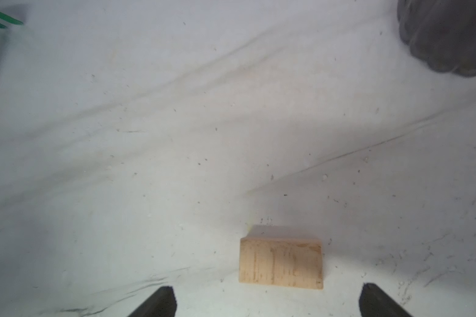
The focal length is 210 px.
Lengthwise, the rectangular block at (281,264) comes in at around 59 mm.
